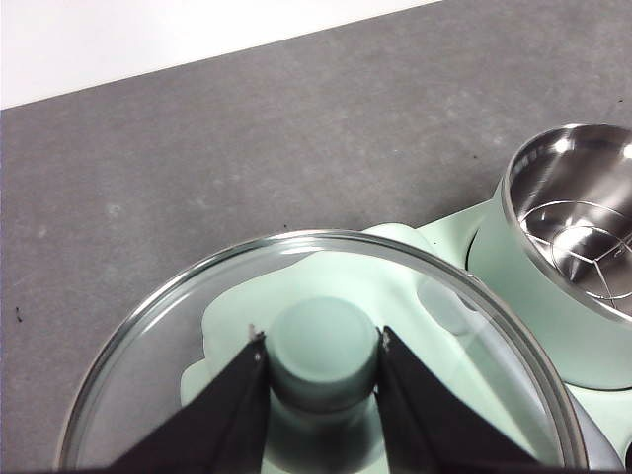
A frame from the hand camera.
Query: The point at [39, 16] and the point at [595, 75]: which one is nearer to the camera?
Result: In the comparison between the point at [39, 16] and the point at [595, 75], the closer to the camera is the point at [39, 16].
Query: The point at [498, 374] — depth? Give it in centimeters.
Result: The point at [498, 374] is at a depth of 17 cm.
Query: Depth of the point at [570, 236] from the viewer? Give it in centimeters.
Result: Along the camera's viewing axis, the point at [570, 236] is 33 cm out.
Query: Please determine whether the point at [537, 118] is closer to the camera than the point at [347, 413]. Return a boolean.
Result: false
